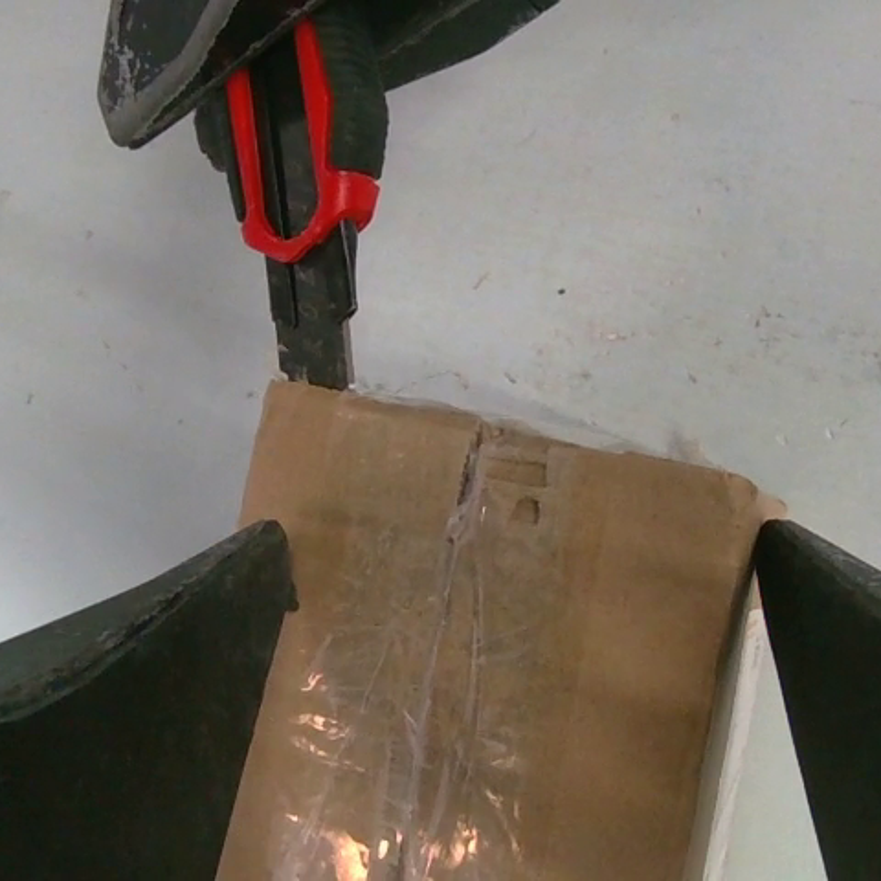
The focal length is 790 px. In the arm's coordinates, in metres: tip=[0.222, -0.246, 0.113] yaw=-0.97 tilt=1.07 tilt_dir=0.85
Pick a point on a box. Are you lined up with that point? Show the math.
Box: pixel (509, 650)
Spot straight below the gripper: (521, 536)
Error right in the picture ≈ 0.000 m
Error up in the picture ≈ -0.021 m
Picture right, in the arm's axes = (cos(yaw), sin(yaw)) = (cos(-0.97), sin(-0.97)) = (0.565, -0.825)
Picture up, in the arm's axes = (-sin(yaw), cos(yaw)) = (0.825, 0.565)
Move = error right · picture right + error up · picture up = 0.000 · (0.565, -0.825) + (-0.021) · (0.825, 0.565) = (-0.017, -0.012) m
Target = tip + move = (0.222, -0.246) + (-0.017, -0.012) = (0.205, -0.258) m
Length of the move = √((-0.017)² + (-0.012)²) = 0.021 m
Lined up (within 0.02 m)? 0.021 ≥ 0.02, so no
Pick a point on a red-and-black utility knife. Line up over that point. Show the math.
Red-and-black utility knife: pixel (292, 123)
Spot straight below the gripper: (521, 536)
Error right in the picture ≈ -0.041 m
Error up in the picture ≈ 0.082 m
Picture right, in the arm's axes = (cos(yaw), sin(yaw)) = (cos(-0.97), sin(-0.97)) = (0.565, -0.825)
Picture up, in the arm's axes = (-sin(yaw), cos(yaw)) = (0.825, 0.565)
Move = error right · picture right + error up · picture up = -0.041 · (0.565, -0.825) + 0.082 · (0.825, 0.565) = (0.044, 0.080) m
Target = tip + move = (0.222, -0.246) + (0.044, 0.080) = (0.266, -0.166) m
Length of the move = √(0.044² + 0.080²) = 0.091 m
Lined up already (within 0.02 m)? 0.091 ≥ 0.02, so no
